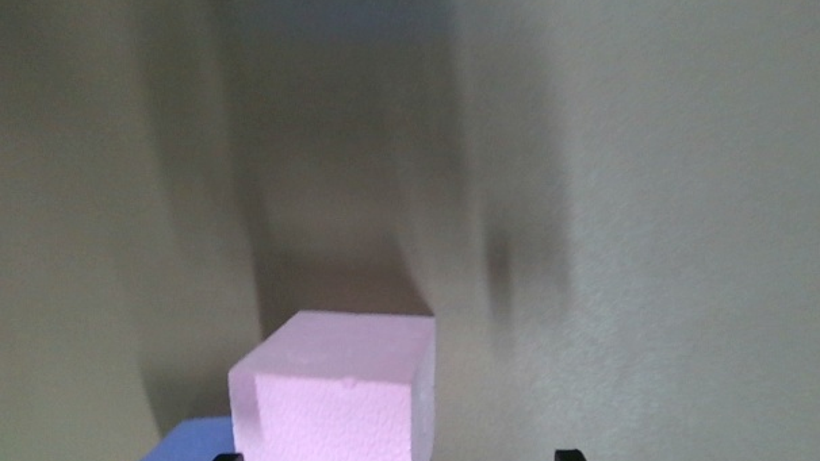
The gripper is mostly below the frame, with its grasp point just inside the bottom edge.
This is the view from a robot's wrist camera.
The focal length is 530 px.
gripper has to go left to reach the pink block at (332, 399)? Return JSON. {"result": true}
